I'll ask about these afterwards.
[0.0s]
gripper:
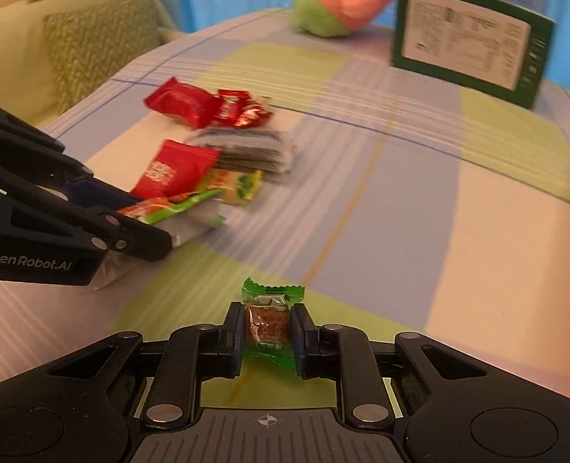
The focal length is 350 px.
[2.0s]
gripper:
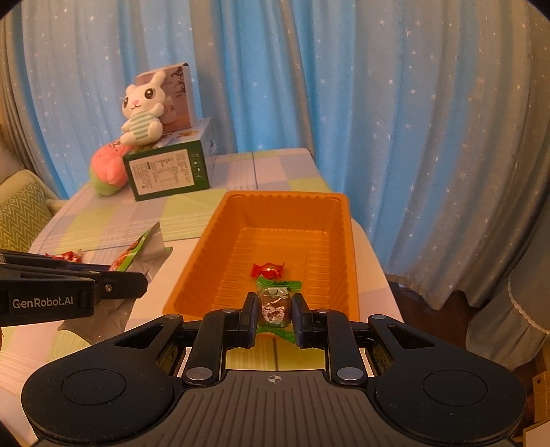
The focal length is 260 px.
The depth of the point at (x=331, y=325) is 85 mm.
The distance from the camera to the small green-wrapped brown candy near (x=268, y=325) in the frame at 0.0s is 136 mm.
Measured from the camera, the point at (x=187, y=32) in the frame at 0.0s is 1219 mm away.
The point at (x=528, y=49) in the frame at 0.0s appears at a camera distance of 307 mm.
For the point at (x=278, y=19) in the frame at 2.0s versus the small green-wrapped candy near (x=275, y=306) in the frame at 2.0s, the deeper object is the point at (x=278, y=19) in the frame at 2.0s.
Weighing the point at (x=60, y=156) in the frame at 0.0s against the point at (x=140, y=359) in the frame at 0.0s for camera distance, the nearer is the point at (x=140, y=359) in the frame at 0.0s.
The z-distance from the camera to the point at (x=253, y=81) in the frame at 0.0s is 367 mm.
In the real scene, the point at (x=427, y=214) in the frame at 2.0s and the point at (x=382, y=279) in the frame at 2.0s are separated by 742 mm, point to point.
